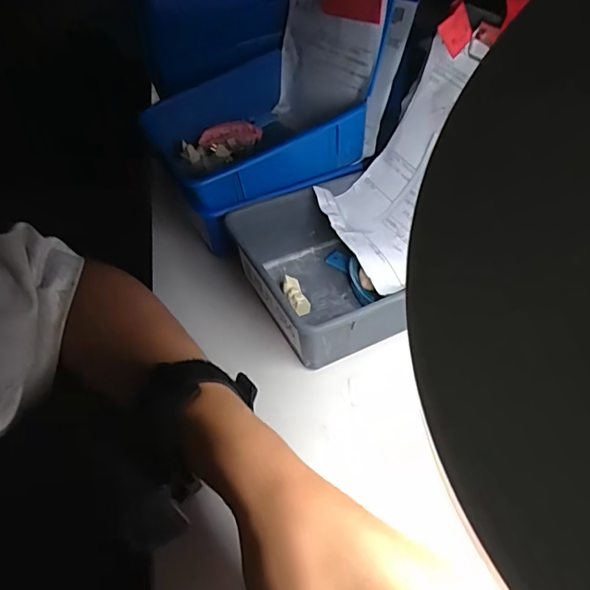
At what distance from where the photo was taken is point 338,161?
0.466m

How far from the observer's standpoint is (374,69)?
428 millimetres

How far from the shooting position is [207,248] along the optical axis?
19.40 inches

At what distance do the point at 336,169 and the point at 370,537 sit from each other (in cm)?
35.0

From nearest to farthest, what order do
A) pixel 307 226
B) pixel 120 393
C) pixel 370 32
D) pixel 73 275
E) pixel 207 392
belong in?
pixel 207 392 → pixel 120 393 → pixel 73 275 → pixel 370 32 → pixel 307 226

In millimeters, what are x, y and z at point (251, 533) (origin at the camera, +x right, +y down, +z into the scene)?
(-18, 97, 201)

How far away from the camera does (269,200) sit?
1.451 feet

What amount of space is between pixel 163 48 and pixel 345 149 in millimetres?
263

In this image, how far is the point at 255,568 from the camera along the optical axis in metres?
0.194

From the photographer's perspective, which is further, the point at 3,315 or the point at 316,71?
the point at 316,71

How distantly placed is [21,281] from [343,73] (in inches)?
12.71

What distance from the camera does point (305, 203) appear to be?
453mm

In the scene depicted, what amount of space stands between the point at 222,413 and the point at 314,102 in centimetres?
36.3

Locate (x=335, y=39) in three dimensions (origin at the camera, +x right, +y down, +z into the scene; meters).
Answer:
(0.038, -0.236, 0.459)

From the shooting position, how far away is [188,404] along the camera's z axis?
0.832ft

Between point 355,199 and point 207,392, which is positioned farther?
point 355,199

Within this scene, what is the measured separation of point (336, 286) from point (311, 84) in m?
0.209

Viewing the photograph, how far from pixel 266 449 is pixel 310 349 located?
140 mm

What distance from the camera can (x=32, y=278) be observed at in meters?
0.323

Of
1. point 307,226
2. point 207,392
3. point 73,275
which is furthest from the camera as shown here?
point 307,226

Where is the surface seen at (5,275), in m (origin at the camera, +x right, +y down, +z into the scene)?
(-0.183, -0.012, 0.314)

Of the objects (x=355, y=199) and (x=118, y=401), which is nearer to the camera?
(x=118, y=401)

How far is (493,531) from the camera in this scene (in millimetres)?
340
